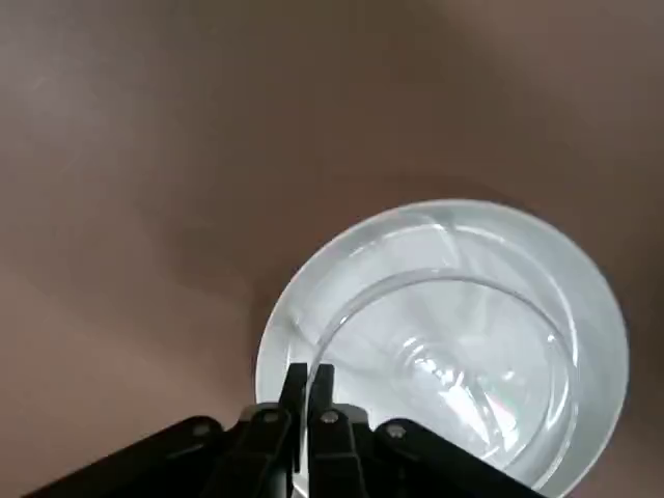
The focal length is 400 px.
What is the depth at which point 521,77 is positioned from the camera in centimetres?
18.9

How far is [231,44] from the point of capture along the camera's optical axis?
0.603ft

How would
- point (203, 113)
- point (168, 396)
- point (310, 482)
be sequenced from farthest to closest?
point (168, 396) > point (203, 113) > point (310, 482)

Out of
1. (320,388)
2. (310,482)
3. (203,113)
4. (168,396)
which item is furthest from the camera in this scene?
(168,396)

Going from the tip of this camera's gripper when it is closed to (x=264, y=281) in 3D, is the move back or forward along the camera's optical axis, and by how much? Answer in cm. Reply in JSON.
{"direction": "forward", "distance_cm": 4.8}

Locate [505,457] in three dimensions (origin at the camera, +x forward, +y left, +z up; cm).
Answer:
(21.9, -9.4, -11.1)

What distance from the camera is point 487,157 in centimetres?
19.5

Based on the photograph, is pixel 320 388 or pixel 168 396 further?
pixel 168 396

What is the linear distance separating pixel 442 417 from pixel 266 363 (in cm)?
9.8

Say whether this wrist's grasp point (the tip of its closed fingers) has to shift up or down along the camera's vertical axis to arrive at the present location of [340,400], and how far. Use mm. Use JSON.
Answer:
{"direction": "down", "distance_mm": 24}

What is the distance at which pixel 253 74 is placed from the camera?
18.6 centimetres

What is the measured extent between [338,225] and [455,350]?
88mm

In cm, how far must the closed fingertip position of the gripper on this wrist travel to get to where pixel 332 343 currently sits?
4.7

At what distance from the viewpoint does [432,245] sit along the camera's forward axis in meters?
0.199

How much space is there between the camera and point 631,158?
196mm

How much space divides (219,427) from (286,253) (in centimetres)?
10.5

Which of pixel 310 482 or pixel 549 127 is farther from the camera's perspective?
pixel 549 127

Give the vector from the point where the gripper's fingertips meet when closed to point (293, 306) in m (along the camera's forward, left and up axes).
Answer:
(0.042, 0.012, 0.025)

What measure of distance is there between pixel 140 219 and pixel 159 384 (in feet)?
0.287

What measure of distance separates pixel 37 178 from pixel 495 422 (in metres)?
0.264

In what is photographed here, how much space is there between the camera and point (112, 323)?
206 millimetres

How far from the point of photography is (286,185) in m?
0.196

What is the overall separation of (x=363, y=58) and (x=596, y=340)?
7.35 inches

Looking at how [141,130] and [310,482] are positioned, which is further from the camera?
[141,130]

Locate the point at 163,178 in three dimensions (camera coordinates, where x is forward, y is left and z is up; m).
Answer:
(0.194, 0.082, 0.037)

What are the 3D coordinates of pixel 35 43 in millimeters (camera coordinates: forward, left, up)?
(182, 135, 96)

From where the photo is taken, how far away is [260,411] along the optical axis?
111 mm
